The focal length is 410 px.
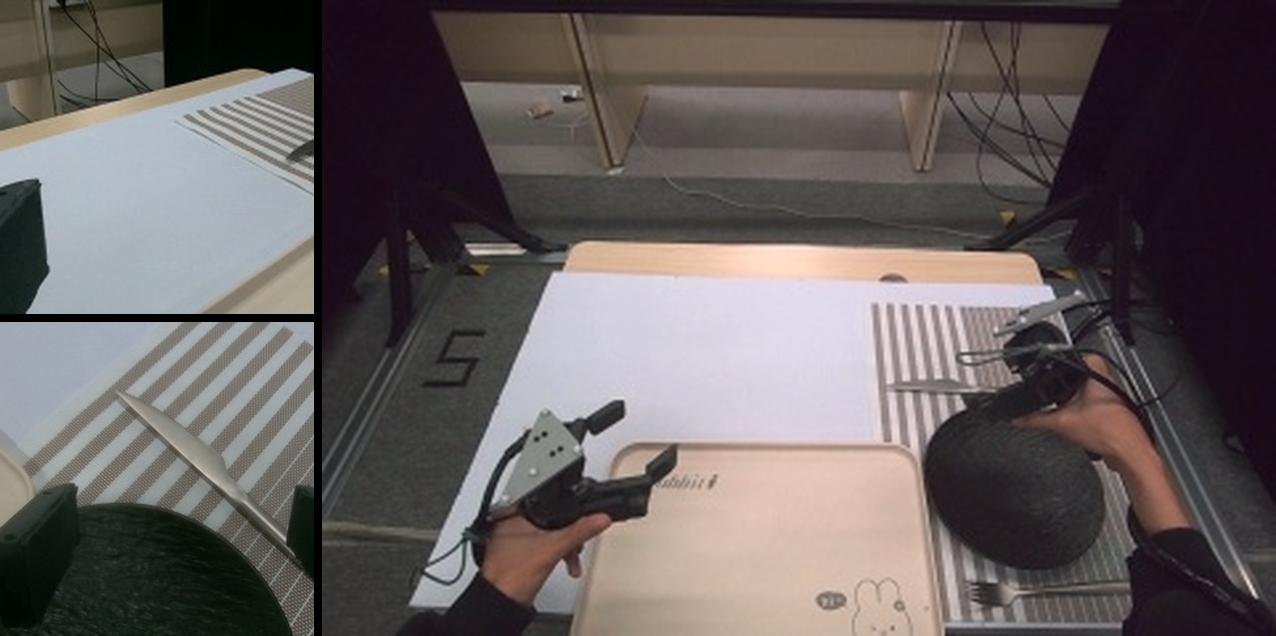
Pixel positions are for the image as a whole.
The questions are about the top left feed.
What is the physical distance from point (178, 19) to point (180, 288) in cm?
94.9

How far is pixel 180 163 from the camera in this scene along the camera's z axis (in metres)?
0.42

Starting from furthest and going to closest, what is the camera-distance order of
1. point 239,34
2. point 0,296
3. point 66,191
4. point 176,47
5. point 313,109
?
point 176,47 → point 239,34 → point 313,109 → point 66,191 → point 0,296

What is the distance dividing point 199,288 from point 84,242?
0.10 meters

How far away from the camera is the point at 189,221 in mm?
338

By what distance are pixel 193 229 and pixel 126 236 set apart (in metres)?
0.06

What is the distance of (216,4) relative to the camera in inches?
38.94

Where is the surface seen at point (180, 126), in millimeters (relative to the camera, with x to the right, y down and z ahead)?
(29, -38, 505)

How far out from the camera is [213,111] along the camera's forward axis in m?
0.54

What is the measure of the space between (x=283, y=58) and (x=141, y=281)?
80.4 cm

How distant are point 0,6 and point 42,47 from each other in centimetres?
15.9

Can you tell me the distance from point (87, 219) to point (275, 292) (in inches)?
6.39

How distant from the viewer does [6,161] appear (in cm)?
42.9

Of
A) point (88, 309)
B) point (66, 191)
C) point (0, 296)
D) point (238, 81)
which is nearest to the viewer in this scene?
point (0, 296)

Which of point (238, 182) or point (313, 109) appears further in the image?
point (313, 109)

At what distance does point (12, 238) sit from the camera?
8.0 cm

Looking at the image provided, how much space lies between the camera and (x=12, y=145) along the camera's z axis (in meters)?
0.47

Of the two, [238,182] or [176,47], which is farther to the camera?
[176,47]

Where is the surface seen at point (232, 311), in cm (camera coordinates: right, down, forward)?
(4.8, 9.7, 25.0)

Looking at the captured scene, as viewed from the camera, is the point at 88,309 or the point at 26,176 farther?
the point at 26,176

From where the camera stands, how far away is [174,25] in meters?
1.13

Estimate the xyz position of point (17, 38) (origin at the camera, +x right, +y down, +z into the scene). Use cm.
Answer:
(-40.5, -34.5, 120.3)

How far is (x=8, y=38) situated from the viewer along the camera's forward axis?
3.906 feet
